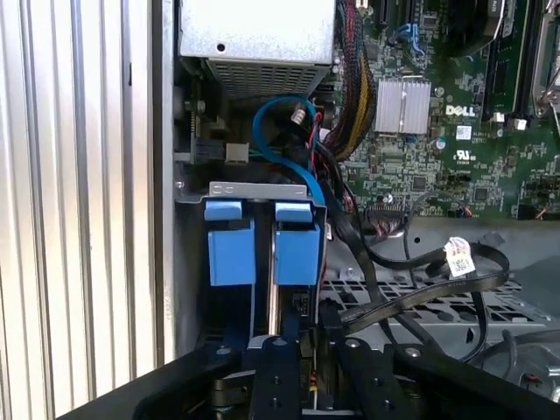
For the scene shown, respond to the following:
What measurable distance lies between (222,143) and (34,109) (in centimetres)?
22.6

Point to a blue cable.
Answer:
[259, 138]

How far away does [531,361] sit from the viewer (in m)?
0.19

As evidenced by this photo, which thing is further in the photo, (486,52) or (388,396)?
(486,52)

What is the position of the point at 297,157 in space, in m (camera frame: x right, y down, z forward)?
(0.010, -0.037, 0.221)

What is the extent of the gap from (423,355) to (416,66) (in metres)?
0.25

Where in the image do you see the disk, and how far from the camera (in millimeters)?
(272,294), 170 millimeters

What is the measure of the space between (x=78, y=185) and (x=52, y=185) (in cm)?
2.3

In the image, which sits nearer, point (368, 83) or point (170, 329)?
point (170, 329)

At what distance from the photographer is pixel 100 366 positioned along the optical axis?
331mm

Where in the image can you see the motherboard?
(455,97)

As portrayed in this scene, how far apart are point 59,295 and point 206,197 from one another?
24.9cm

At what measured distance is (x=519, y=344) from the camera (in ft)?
0.67

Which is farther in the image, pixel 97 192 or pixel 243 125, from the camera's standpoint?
pixel 97 192

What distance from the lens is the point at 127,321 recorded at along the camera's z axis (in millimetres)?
325

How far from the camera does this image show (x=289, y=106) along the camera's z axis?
21.6cm

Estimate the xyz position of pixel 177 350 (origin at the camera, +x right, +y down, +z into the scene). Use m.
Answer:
(-0.048, 0.062, 0.158)

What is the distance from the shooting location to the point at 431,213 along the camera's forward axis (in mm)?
305

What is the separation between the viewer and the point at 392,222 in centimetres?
29.9

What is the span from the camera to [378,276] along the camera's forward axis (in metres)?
0.31
